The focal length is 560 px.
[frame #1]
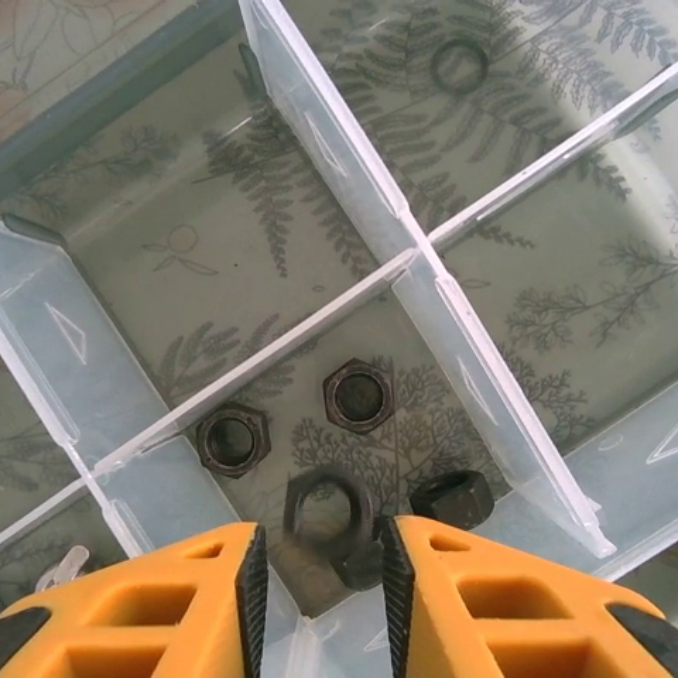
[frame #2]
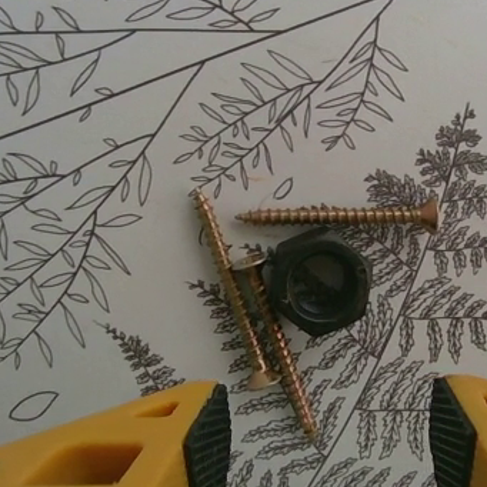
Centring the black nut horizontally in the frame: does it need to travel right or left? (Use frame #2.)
Left
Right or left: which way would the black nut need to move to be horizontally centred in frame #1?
Right
